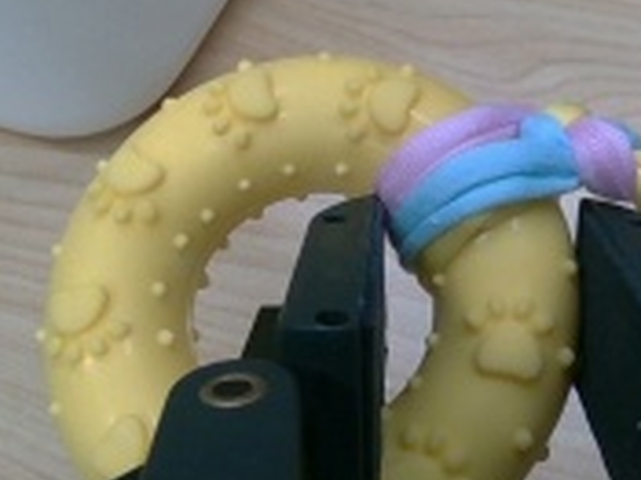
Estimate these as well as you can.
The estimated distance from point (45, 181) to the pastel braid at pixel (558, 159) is 15.9 centimeters.
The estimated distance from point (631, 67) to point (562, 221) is 13.1 centimeters.
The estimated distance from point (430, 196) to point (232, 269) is 10.9 centimeters.
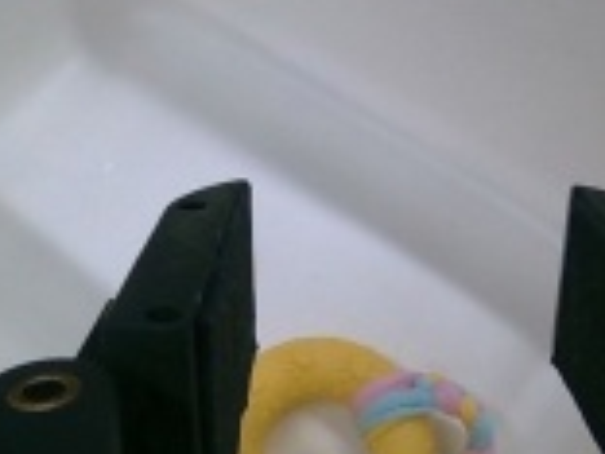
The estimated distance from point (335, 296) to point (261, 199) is 4.8 centimeters.
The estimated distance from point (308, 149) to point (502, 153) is 7.3 centimeters.
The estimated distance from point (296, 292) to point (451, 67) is 9.4 centimeters.
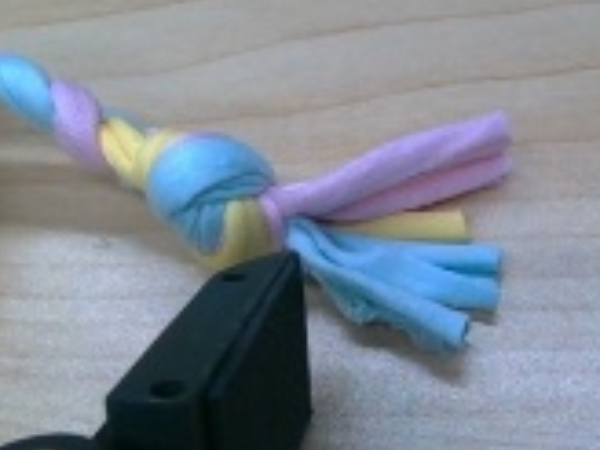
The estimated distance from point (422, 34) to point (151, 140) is 5.4 centimeters.
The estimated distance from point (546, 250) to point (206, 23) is 7.6 centimeters.
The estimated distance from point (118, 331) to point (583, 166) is 7.4 centimeters.
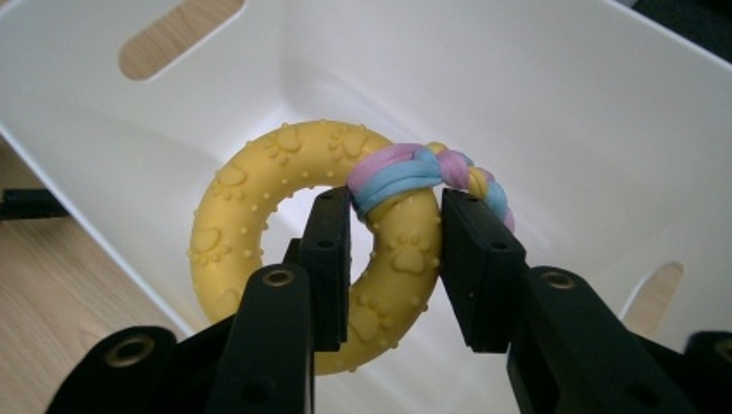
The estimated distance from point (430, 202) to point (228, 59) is 18.9 centimeters.
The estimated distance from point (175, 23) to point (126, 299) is 24.1 centimeters.
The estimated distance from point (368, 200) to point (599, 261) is 21.7 centimeters.
